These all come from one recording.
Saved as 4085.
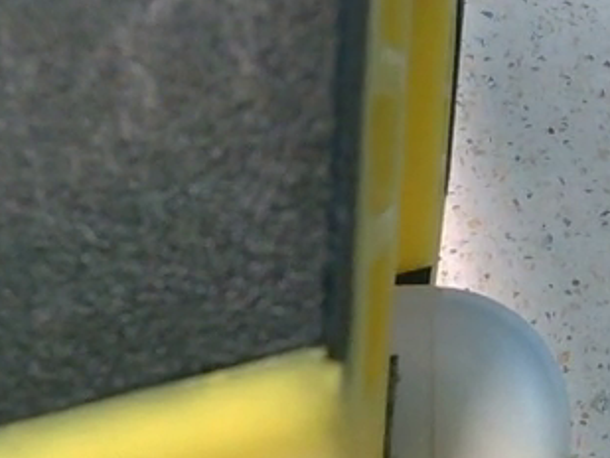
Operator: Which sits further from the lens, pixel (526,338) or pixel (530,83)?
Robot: pixel (530,83)
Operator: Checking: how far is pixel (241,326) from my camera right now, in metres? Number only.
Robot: 0.039
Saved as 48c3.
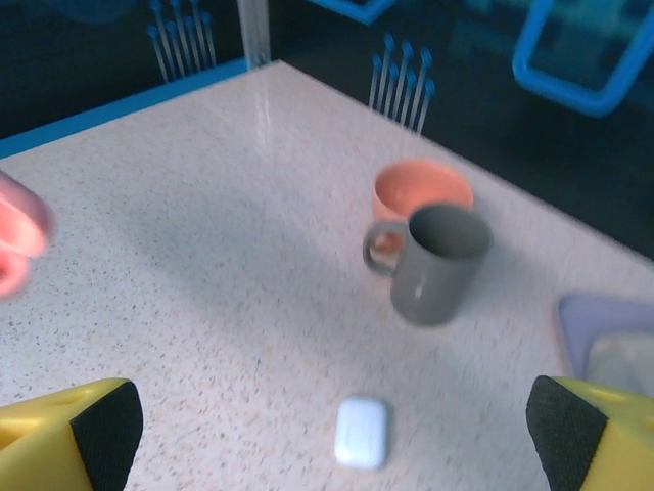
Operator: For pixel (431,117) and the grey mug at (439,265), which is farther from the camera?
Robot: pixel (431,117)
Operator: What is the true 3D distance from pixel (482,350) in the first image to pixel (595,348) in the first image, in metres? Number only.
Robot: 0.189
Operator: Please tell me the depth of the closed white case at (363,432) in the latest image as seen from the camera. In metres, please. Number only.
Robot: 0.337
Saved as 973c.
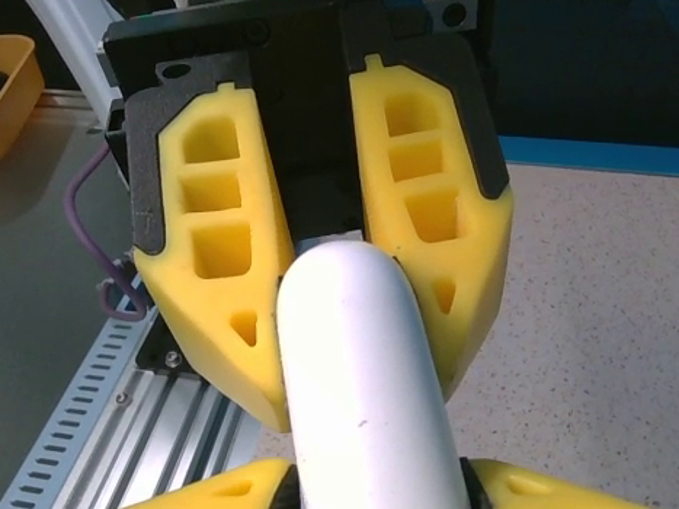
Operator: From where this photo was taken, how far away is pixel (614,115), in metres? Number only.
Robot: 0.687
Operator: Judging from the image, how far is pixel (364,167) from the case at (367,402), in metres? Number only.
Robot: 0.053
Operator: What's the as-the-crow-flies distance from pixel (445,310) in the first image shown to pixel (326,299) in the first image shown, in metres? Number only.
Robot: 0.042
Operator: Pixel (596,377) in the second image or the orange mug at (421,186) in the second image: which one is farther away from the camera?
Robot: orange mug at (421,186) in the second image
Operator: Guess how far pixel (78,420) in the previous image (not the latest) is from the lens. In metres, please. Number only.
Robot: 0.072
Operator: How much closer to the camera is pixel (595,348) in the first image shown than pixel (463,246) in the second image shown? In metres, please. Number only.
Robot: 0.150
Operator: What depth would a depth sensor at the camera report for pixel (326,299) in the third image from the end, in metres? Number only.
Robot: 0.038
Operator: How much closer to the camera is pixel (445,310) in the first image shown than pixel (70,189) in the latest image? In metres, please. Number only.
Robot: 0.336
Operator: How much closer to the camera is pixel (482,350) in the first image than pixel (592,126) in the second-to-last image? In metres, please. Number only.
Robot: 0.407
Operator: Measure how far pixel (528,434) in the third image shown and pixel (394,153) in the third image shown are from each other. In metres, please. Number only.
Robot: 0.378
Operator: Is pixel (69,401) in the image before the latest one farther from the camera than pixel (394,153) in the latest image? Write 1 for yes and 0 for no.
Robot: 0
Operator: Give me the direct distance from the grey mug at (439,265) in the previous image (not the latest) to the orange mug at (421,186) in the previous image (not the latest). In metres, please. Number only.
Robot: 0.184
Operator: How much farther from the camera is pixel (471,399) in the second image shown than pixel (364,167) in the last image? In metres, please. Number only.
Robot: 0.268
